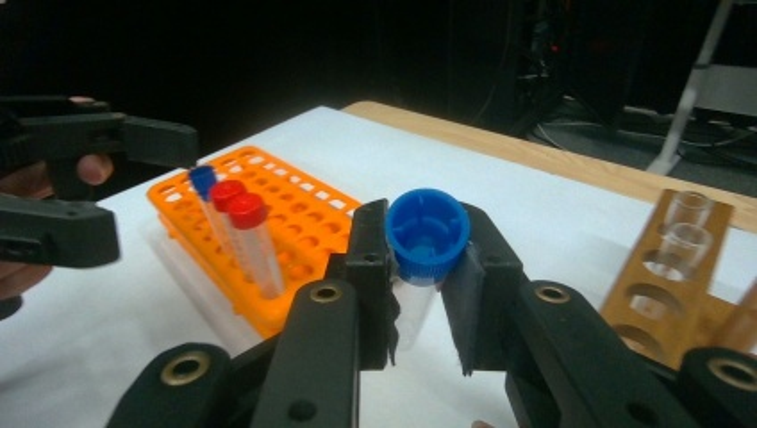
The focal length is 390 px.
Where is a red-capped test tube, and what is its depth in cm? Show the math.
Location: (249, 211)
Opposite edges: (240, 249), (271, 242)
Size in pixels = sqrt((271 - 240)**2 + (249 - 242)**2) = 32 px
Real size ~ 1.8 cm
Distance = focal length * real size / size in pixels = 390 * 1.8 / 32 = 21.9 cm
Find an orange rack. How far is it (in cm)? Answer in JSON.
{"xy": [311, 209], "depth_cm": 32.9}
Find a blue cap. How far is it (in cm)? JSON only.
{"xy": [204, 179], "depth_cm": 23.6}
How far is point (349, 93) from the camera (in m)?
1.648
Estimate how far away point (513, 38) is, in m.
1.391
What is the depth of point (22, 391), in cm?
26.8
